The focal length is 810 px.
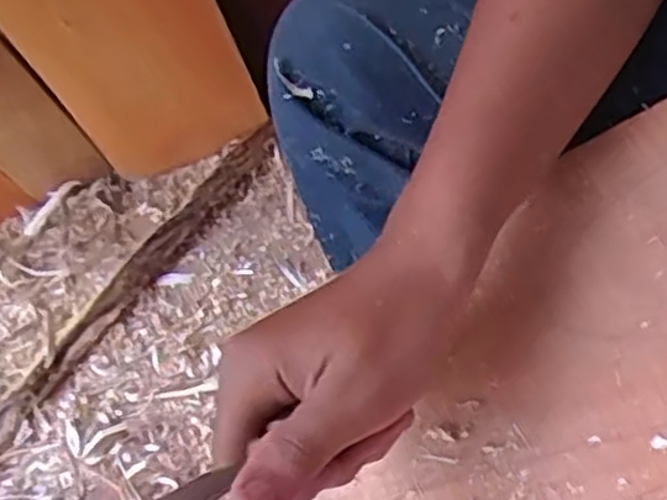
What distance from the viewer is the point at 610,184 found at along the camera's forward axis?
37.2 cm

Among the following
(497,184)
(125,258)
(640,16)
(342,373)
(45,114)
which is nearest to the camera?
(342,373)

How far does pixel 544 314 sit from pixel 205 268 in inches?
12.08

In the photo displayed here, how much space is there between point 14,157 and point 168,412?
19.8 centimetres

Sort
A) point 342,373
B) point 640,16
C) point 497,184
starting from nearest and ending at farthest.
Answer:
point 342,373, point 497,184, point 640,16

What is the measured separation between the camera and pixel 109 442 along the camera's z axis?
1.837ft

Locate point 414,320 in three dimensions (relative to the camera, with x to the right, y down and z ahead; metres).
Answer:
(0.030, 0.026, 0.294)

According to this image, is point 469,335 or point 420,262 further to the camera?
point 469,335

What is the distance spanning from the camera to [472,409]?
0.359 meters

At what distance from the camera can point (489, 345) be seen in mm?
367

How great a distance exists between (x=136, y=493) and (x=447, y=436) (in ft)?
0.895

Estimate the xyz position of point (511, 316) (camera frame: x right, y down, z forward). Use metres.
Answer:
(0.083, 0.031, 0.368)

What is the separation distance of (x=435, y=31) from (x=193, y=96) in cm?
23.6

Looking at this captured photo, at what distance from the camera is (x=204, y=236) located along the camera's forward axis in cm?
61.4

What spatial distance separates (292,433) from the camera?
26.7 centimetres

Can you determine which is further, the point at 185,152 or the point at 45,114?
the point at 185,152

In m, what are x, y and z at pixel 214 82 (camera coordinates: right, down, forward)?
(-0.080, -0.119, 0.601)

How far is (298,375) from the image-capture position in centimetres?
28.6

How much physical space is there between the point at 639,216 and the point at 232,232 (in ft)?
1.087

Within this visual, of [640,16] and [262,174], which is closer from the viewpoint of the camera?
[640,16]

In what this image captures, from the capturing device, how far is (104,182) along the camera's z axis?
0.637 m

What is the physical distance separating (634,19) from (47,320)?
0.445 m

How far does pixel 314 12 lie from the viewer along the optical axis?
43.4 centimetres
